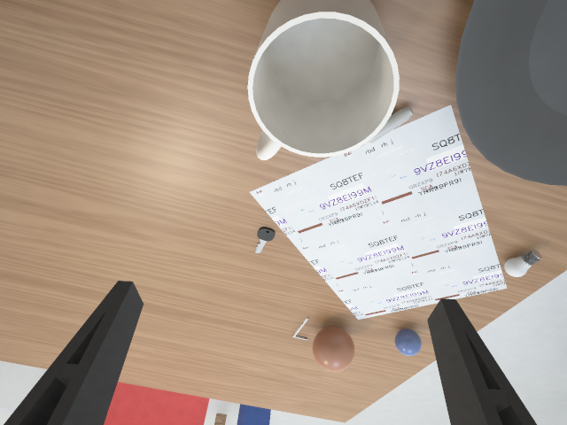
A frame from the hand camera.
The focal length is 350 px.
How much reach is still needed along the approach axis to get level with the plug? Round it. Approx. 21 cm.
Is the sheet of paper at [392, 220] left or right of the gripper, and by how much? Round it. Right 11 cm.
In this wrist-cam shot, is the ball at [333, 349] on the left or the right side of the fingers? Right.
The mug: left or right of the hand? Right.
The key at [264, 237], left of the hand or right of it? Left.
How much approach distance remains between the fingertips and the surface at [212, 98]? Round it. Approx. 23 cm.
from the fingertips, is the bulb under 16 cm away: No.
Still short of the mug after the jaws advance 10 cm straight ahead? Yes.
